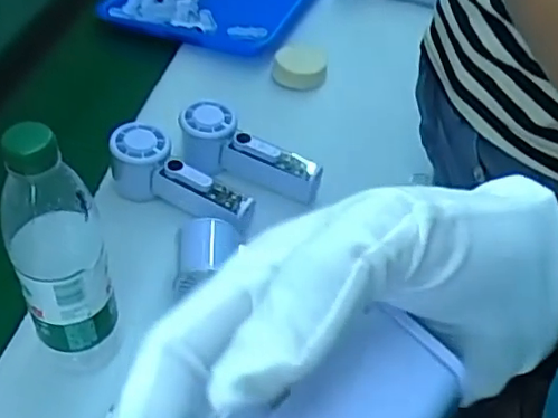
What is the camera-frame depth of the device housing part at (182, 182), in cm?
66.5
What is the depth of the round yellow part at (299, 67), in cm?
84.8
